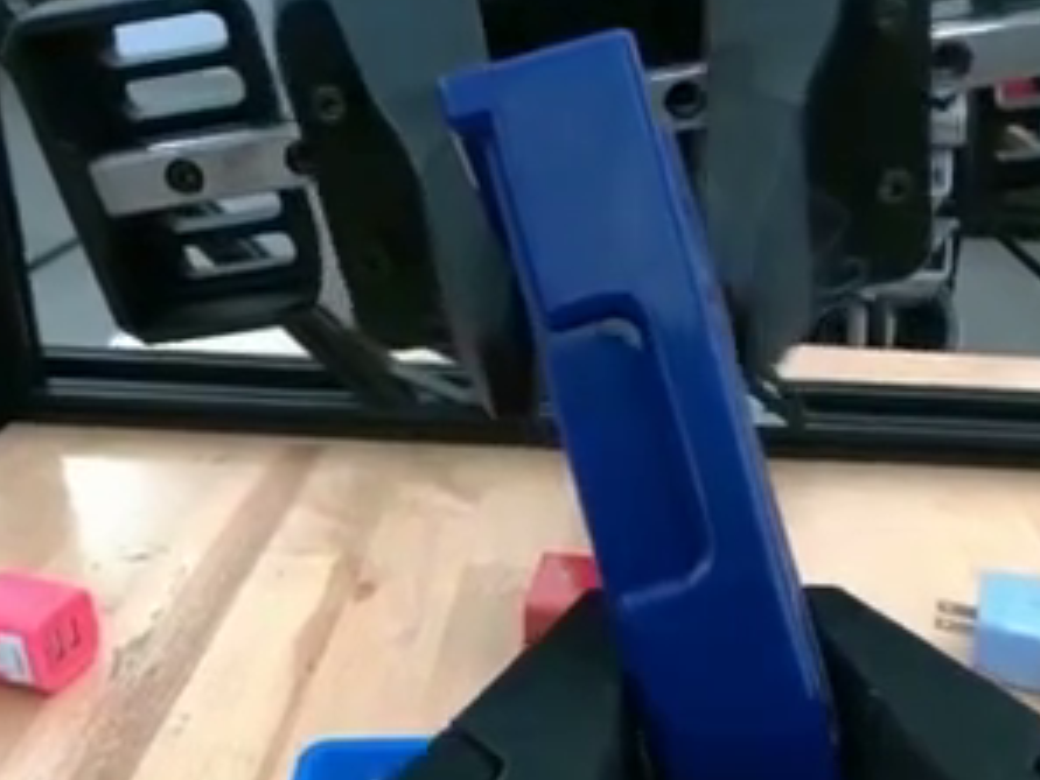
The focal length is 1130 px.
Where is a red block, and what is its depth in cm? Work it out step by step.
Location: (22, 620)
Edge pixels: (11, 682), (34, 580)
Span in pixels = √((34 - 11)² + (682 - 580)²) = 105 px
Physical span ≈ 3.7 cm
Distance = focal length · physical span / span in pixels = 1130 · 3.7 / 105 = 39.8 cm
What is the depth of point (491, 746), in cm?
7.1
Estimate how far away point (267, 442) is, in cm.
61.0
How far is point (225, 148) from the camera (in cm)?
18.4
